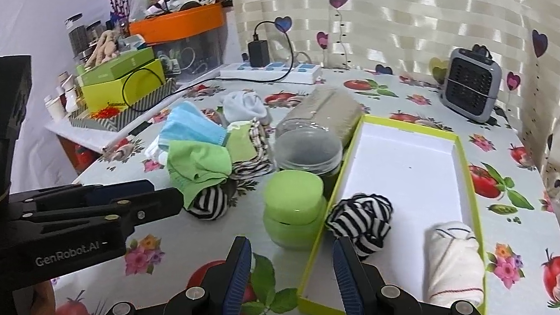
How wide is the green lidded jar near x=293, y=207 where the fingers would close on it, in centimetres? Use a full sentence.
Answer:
A gripper closing on the green lidded jar near x=293, y=207 needs an opening of about 5.2 cm.
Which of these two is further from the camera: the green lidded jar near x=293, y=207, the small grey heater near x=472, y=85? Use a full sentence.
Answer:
Of the green lidded jar near x=293, y=207 and the small grey heater near x=472, y=85, the one with the larger depth is the small grey heater.
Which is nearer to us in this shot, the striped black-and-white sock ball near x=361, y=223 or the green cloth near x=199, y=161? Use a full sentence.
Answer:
Of the striped black-and-white sock ball near x=361, y=223 and the green cloth near x=199, y=161, the lower depth value goes to the striped black-and-white sock ball.
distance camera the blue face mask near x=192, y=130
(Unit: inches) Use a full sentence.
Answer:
In this image, the depth of the blue face mask near x=192, y=130 is roughly 11.9 in.
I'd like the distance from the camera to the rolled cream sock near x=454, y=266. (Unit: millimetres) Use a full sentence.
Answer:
Along the camera's viewing axis, the rolled cream sock near x=454, y=266 is 156 mm out.
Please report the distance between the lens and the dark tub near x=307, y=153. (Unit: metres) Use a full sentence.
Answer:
In this image, the depth of the dark tub near x=307, y=153 is roughly 0.248 m.
